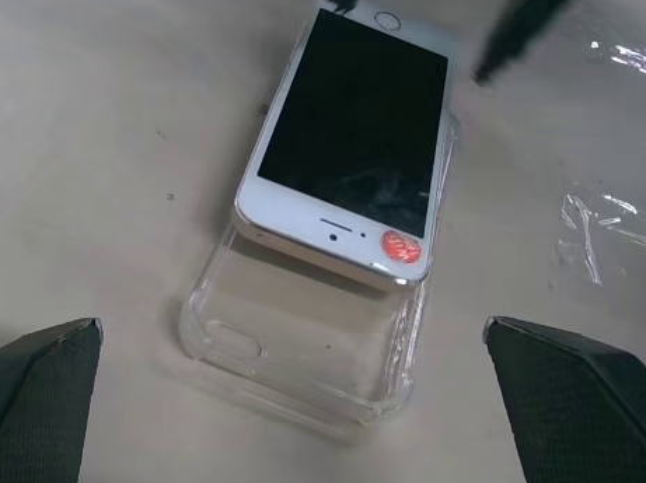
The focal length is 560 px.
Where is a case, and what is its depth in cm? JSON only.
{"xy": [300, 342], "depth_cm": 14.1}
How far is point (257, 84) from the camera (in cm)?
18.6
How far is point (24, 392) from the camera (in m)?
0.069
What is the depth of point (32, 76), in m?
0.167
